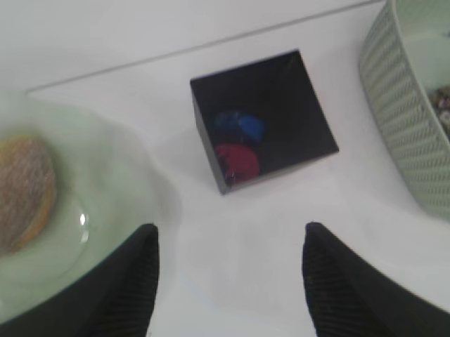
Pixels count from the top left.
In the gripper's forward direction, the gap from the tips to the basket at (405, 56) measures 144 millimeters.
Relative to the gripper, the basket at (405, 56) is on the right.
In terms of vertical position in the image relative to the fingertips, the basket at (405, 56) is further up.
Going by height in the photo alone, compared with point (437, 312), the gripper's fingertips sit higher.
